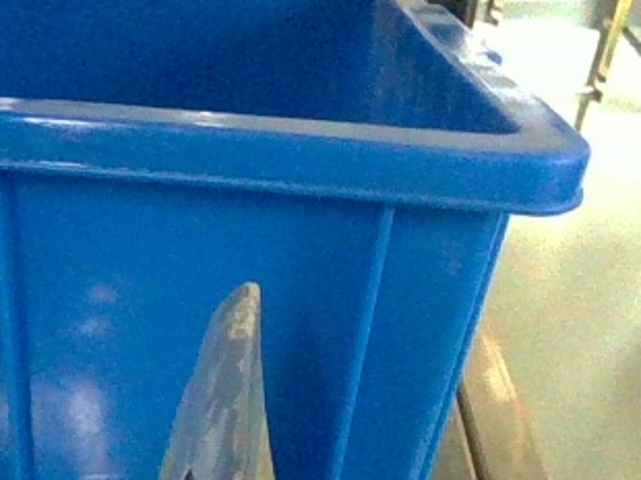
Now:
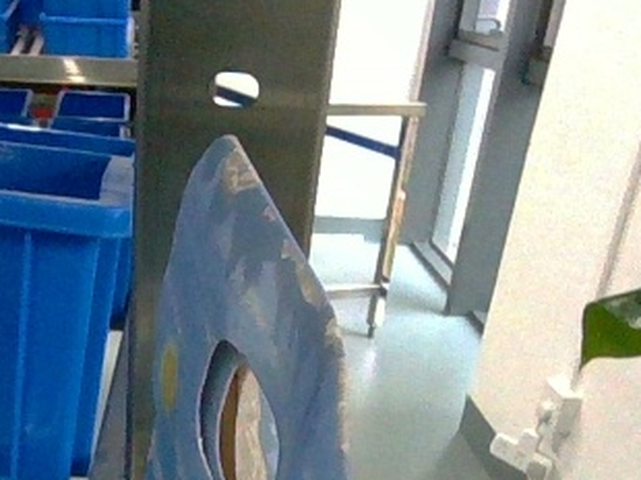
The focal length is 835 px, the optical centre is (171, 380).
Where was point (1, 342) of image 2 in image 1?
[313, 383]
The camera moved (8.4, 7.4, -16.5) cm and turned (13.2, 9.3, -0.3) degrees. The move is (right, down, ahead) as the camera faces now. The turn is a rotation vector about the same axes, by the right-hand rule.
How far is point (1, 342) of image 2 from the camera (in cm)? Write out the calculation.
Same point in image 1: (313, 383)
Lens distortion: small
Corrected for the turn = (313, 383) rotated by (-13.2, -9.3, 0.3) degrees = (177, 578)
Shift in y = 578 - 342 = 236 px
Pixels from centre = 578 - 380 = 198 px
Depth = (focal length · move down - pixels from centre · move ahead) / shift = (835 · 7.4 - 198 · (-16.5)) / 236 = (6179 - (-3267)) / 236 = 9446 / 236 = 40.0 cm
